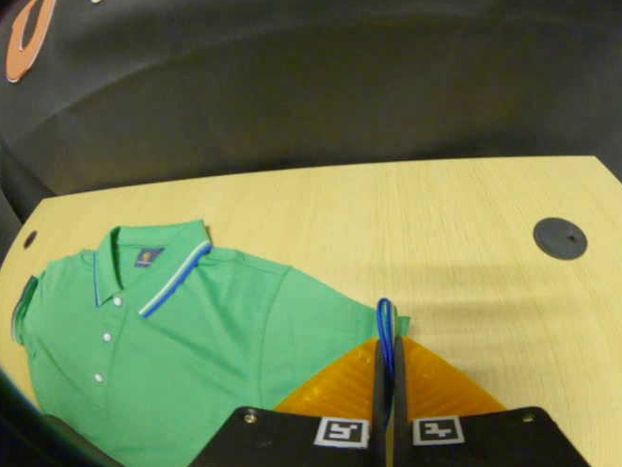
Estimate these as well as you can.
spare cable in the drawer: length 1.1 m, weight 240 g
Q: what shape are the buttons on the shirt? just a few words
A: small and round
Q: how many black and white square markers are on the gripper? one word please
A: two
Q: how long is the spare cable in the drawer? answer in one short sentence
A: the spare cable is 1.1 m long.
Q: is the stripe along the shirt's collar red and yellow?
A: no, it's blue and white
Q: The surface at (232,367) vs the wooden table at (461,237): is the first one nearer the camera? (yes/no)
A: yes
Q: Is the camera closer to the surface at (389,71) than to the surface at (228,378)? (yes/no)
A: no
